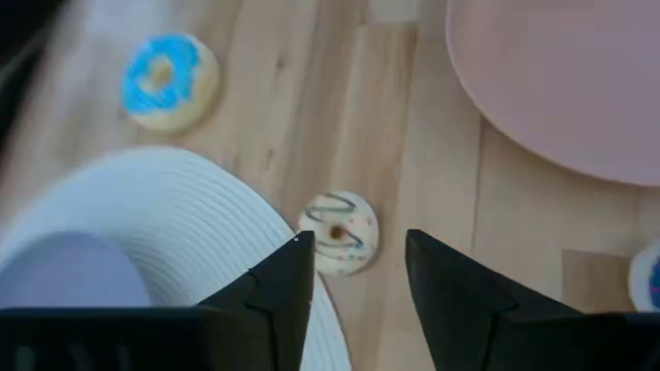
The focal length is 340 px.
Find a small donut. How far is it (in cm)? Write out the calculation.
Position in the image: (337, 216)
Opposite edges: (325, 193), (357, 269)
Size in the image = sqrt((357 - 325)^2 + (269 - 193)^2) = 82 px
Real size ≈ 4.8 cm
Distance from the camera = focal length * real size / size in the image = 340 * 4.8 / 82 = 19.9 cm
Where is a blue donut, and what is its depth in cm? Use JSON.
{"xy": [172, 46], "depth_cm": 25.3}
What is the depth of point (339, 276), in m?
0.198
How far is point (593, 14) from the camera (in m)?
0.186
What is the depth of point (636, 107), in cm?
16.9
